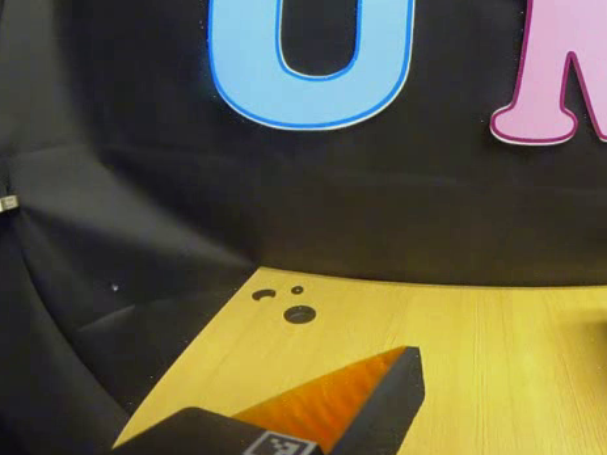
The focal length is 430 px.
depth check: point <559, 396> beyond point <395, 264>? Yes or no?
Answer: no
How far is point <552, 19> from where the picture was taken?
Answer: 36.5 centimeters
Say whether point <572, 260> sits closer to the lens than point <289, 28> does. Yes or no?
Answer: no
